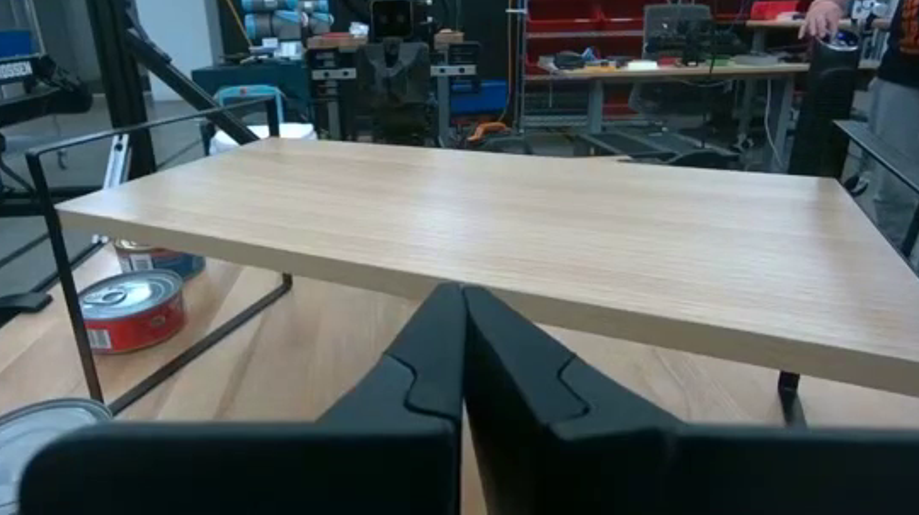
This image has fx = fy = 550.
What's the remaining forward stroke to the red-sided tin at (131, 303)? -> 0.281 meters
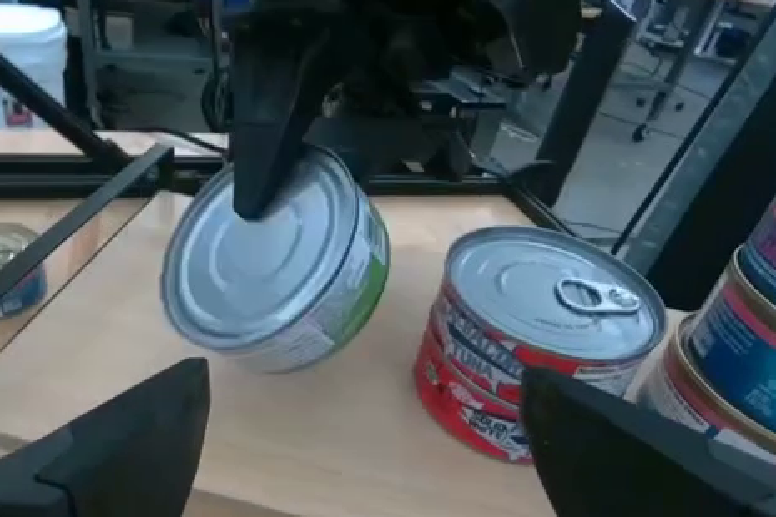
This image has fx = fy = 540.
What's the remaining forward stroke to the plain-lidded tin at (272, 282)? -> 0.075 meters
